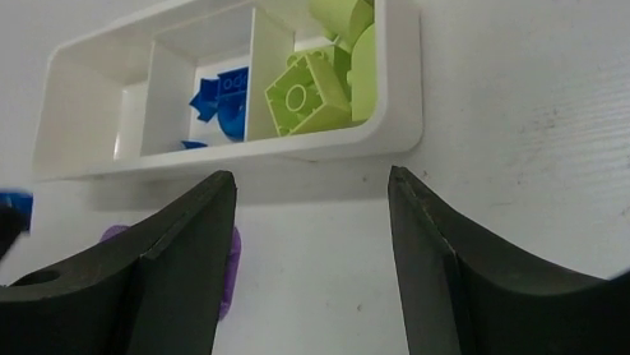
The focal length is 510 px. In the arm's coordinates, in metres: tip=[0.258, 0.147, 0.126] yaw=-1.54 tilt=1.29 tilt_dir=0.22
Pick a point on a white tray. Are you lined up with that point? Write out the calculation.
White tray: at (117, 114)
Spot straight below the gripper: (448, 222)
Error right in the image ≈ -0.255 m
Error up in the image ≈ 0.107 m
Image right, in the arm's axes = (cos(yaw), sin(yaw)) = (cos(-1.54), sin(-1.54)) = (0.031, -1.000)
Image up, in the arm's axes = (-sin(yaw), cos(yaw)) = (1.000, 0.031)
Move = error right × image right + error up × image up = -0.255 × (0.031, -1.000) + 0.107 × (1.000, 0.031) = (0.099, 0.258) m
New position = tip + move = (0.258, 0.147) + (0.099, 0.258) = (0.357, 0.405) m
Distance to move = √(0.099² + 0.258²) = 0.276 m
Lined up (within 0.02 m)? 0.276 ≥ 0.02, so no
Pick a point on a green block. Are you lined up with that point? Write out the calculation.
Green block: at (307, 101)
Spot straight below the gripper: (448, 222)
Error right in the image ≈ -0.041 m
Error up in the image ≈ 0.053 m
Image right, in the arm's axes = (cos(yaw), sin(yaw)) = (cos(-1.54), sin(-1.54)) = (0.031, -1.000)
Image up, in the arm's axes = (-sin(yaw), cos(yaw)) = (1.000, 0.031)
Move = error right × image right + error up × image up = -0.041 × (0.031, -1.000) + 0.053 × (1.000, 0.031) = (0.052, 0.043) m
New position = tip + move = (0.258, 0.147) + (0.052, 0.043) = (0.310, 0.190) m
Distance to move = √(0.052² + 0.043²) = 0.067 m
Lined up (within 0.02 m)? 0.067 ≥ 0.02, so no
